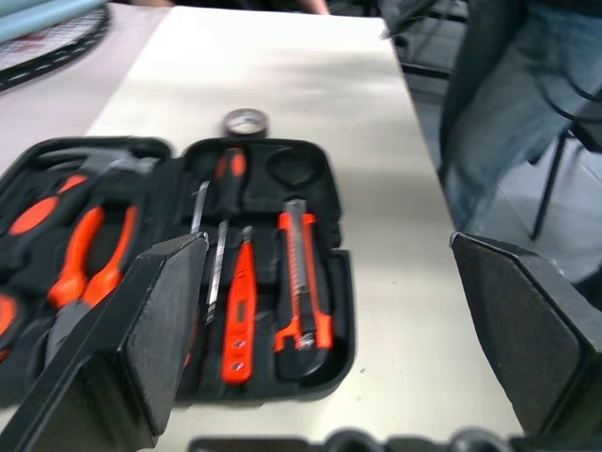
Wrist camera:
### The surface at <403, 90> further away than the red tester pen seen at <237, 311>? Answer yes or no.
yes

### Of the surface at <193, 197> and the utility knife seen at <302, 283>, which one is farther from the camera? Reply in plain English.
Of the utility knife seen at <302, 283> and the surface at <193, 197>, the one with the larger depth is the surface at <193, 197>.

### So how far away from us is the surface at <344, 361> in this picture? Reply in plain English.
Measured from the camera, the surface at <344, 361> is 0.24 m away.

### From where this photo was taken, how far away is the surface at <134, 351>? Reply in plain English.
The surface at <134, 351> lies at roughly 0.06 m from the camera.

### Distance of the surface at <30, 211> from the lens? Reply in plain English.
The surface at <30, 211> lies at roughly 0.29 m from the camera.

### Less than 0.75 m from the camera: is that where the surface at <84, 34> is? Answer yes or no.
yes

